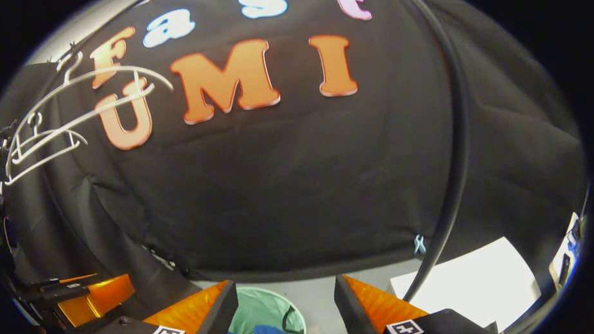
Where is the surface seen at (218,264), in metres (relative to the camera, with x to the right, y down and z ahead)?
(-0.495, 0.691, 1.096)

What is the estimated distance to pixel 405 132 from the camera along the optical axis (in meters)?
0.85

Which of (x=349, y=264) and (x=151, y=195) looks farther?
(x=349, y=264)

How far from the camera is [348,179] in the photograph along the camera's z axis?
910 millimetres

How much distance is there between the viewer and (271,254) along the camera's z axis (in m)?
1.07

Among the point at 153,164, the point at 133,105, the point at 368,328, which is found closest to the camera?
the point at 368,328

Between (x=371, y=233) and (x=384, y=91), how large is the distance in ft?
2.76

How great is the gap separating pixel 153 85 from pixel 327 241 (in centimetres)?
121.3

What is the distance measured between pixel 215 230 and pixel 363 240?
2.730ft

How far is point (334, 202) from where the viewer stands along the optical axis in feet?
3.12

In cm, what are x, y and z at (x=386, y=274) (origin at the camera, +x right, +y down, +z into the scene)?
(59.5, 74.7, 105.5)

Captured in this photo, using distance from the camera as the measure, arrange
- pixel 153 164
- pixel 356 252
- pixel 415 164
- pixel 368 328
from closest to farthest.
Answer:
pixel 368 328 < pixel 153 164 < pixel 415 164 < pixel 356 252

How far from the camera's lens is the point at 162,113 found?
0.66 m

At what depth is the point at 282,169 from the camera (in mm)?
857

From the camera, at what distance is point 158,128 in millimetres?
677

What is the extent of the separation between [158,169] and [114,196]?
37.3 centimetres

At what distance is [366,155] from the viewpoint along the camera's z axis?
2.875ft

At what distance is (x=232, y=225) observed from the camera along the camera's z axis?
3.107 feet

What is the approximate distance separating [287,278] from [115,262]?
107.0 centimetres

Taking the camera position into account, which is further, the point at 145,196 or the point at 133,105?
the point at 145,196

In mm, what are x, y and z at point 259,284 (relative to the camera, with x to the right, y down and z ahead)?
(-240, 890, 1149)

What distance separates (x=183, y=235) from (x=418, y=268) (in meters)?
1.48

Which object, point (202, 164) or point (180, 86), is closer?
point (180, 86)
